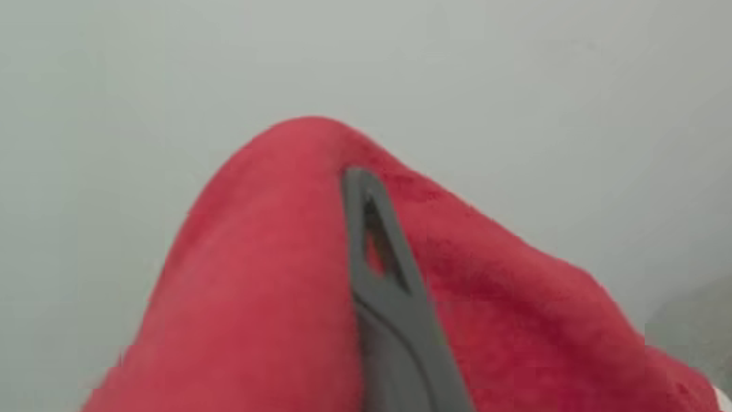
[request] Estimate how far pixel (x=154, y=14) lies from pixel (x=509, y=156) in the physical scene. I need it in millimeters. Reply in plain English.
[reply] roughly 363 millimeters
[request] Looking at this photo, what's the depth of pixel (x=509, y=156) (millimeters)? Reply in plain English.
[reply] Approximately 641 millimeters.
[request] Depth reading at pixel (x=89, y=77) (millimeters)? Reply in plain English.
[reply] That's 643 millimeters.
[request] Camera distance of pixel (x=102, y=51) (millimeters)? Reply in plain English.
[reply] About 629 millimeters from the camera.
[request] For this image, determine the depth of pixel (x=162, y=160). I need it in millimeters. Reply in plain English.
[reply] About 677 millimeters.
